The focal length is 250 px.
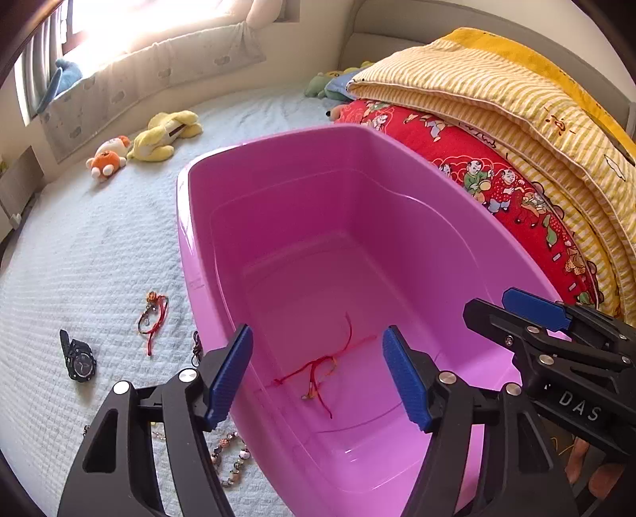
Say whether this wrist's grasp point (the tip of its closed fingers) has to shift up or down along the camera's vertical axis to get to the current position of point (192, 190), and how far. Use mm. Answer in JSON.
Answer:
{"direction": "up", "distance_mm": 106}

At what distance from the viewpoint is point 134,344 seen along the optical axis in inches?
10.72

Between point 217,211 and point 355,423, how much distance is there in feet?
0.992

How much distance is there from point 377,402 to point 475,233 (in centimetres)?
22.4

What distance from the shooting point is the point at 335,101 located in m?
0.876

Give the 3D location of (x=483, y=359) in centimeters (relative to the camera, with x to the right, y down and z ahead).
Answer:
(19.6, 11.1, 22.6)

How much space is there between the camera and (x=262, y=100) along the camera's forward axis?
87.9cm

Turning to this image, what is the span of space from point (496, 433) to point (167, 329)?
37.0cm

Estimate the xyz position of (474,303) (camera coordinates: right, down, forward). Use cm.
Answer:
(9.1, 2.2, 12.0)

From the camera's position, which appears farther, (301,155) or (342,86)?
(342,86)

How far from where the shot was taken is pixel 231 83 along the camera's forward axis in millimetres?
914

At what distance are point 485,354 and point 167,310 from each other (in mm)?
432

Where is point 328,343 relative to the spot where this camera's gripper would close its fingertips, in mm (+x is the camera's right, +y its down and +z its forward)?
(14, 65, 174)

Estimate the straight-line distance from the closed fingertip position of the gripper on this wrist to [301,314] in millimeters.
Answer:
199

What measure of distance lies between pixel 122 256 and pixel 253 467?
0.430m

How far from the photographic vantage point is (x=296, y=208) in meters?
0.342

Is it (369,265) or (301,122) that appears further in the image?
(301,122)

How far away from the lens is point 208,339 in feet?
0.377

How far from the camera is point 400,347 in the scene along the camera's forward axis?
0.330ft

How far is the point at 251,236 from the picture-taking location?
1.082ft

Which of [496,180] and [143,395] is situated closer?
[143,395]

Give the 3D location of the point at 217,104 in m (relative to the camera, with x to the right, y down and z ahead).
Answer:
(-0.456, -0.731, 0.858)

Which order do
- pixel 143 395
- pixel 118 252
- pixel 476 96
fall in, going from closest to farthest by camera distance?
pixel 143 395 → pixel 476 96 → pixel 118 252

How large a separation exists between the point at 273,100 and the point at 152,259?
88.0 cm

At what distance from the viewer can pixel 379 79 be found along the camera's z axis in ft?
1.079

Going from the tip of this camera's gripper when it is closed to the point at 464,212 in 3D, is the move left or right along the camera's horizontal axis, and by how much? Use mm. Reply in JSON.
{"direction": "right", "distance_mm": 150}

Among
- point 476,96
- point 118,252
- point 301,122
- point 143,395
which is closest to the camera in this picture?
point 143,395
